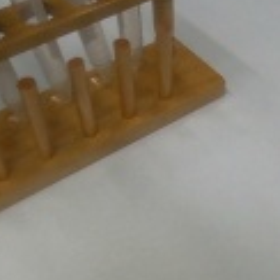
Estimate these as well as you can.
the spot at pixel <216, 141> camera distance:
13.1 inches
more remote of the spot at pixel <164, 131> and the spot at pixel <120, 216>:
The spot at pixel <164, 131>
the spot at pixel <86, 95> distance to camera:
11.7 inches
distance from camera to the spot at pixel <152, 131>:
13.5 inches
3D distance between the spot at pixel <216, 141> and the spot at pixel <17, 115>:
5.2 inches
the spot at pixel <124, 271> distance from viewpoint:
10.7 inches
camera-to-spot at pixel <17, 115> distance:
13.1 inches
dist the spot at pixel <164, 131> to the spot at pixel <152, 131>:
0.3 inches
